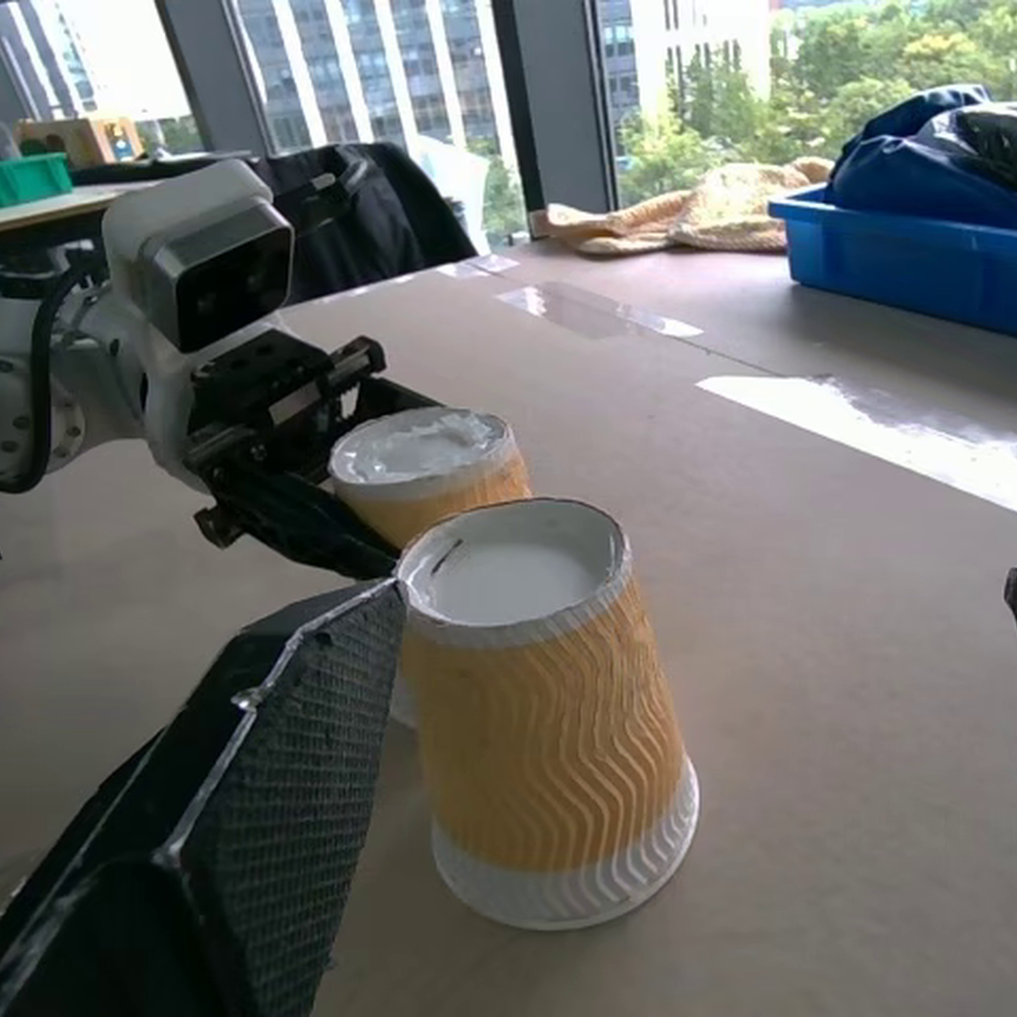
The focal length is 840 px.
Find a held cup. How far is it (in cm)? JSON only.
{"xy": [418, 479], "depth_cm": 22.8}
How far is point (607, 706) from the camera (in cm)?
18.5
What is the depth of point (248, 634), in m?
0.08
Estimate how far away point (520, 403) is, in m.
0.47
